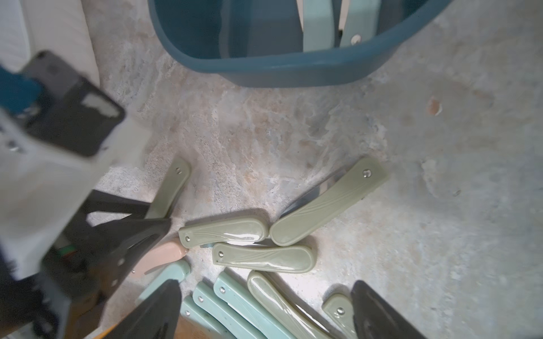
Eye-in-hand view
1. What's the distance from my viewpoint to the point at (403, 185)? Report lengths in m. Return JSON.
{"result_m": 0.138}
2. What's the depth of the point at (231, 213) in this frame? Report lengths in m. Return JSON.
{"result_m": 0.191}
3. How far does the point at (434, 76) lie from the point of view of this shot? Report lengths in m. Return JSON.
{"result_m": 0.126}
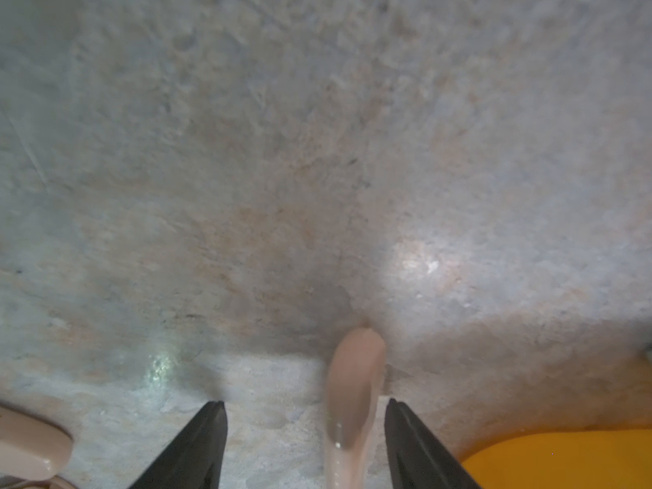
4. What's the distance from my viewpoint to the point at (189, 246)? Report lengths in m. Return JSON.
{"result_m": 0.067}
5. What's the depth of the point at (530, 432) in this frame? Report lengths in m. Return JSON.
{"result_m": 0.114}
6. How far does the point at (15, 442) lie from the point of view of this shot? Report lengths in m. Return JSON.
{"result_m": 0.087}
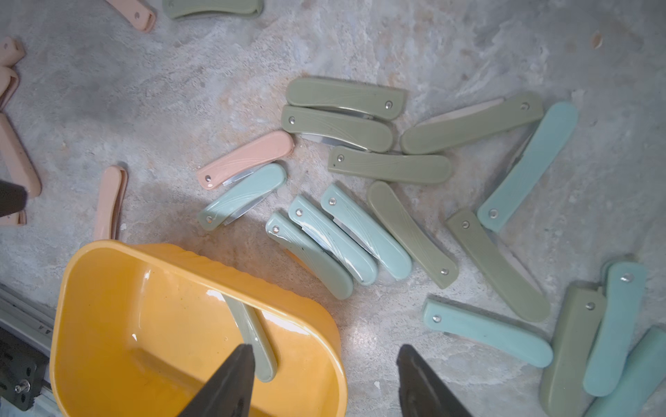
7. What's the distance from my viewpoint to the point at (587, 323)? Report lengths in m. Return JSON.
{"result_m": 0.173}
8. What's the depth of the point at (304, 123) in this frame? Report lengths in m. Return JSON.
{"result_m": 0.209}
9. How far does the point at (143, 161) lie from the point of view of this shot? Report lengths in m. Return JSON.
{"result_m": 0.253}
